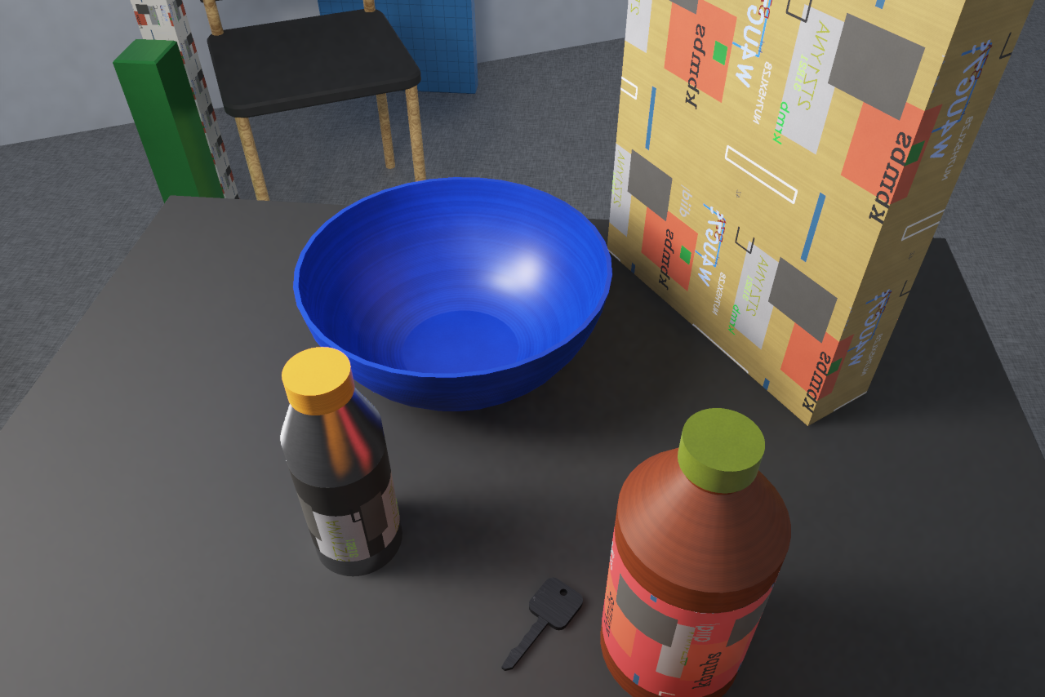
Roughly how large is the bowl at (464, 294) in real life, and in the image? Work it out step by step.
Real size ≈ 19.0 cm
Edge pixels: (295, 294), (607, 294)
Apparent size = 607 − 295 = 312 px
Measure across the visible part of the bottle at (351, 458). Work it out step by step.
Real size ≈ 4.6 cm
Edge pixels: (289, 471), (387, 451)
Apparent size = √((387 − 289)² + (471 − 451)²) = 100 px
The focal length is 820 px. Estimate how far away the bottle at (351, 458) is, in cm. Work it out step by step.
Distance from the camera = focal length × real size ÷ apparent size = 820 × 4.6 ÷ 100 = 37.7 cm
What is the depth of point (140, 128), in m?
1.65
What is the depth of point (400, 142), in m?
2.52
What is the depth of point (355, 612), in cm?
42.4
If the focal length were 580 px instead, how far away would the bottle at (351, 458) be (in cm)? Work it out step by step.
Distance from the camera = focal length × real size ÷ apparent size = 580 × 4.6 ÷ 100 = 26.7 cm
